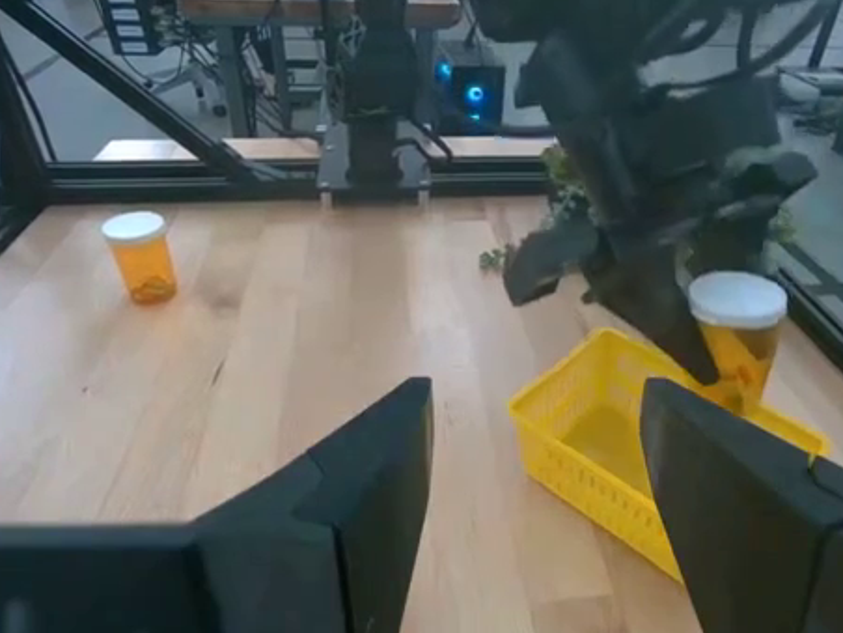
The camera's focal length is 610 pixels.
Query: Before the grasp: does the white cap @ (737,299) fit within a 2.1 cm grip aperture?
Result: no
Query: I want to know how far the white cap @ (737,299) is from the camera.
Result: approximately 29.3 cm
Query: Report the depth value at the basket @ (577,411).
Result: approximately 40.4 cm
